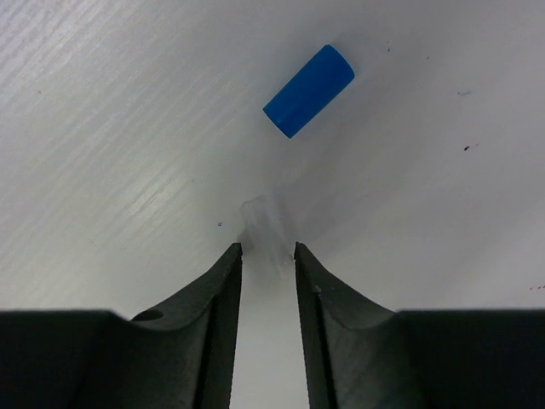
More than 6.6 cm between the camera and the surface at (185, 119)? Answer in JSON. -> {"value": true}
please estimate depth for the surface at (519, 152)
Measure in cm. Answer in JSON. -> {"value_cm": 14.9}
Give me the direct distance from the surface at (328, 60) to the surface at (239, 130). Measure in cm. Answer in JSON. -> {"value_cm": 4.0}
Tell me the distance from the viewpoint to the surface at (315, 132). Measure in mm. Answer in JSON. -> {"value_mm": 131}
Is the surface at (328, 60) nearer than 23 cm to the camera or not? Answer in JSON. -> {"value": true}
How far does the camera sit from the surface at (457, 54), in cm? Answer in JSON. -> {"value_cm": 12.5}
